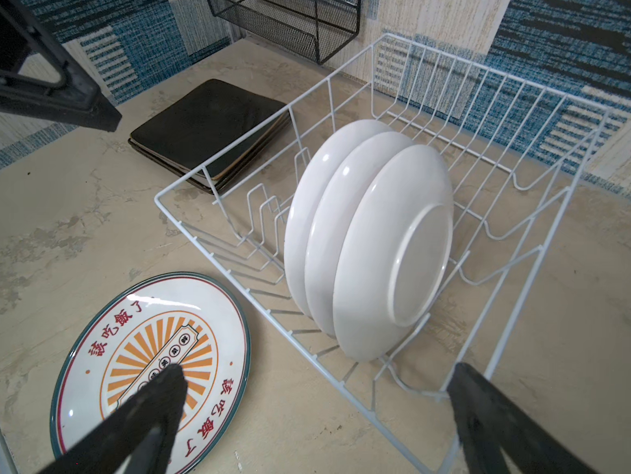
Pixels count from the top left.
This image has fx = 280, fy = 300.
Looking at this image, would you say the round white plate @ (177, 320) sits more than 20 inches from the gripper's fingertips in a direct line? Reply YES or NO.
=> NO
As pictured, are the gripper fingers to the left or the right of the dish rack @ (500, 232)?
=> left
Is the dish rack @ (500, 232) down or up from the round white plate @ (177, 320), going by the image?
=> up
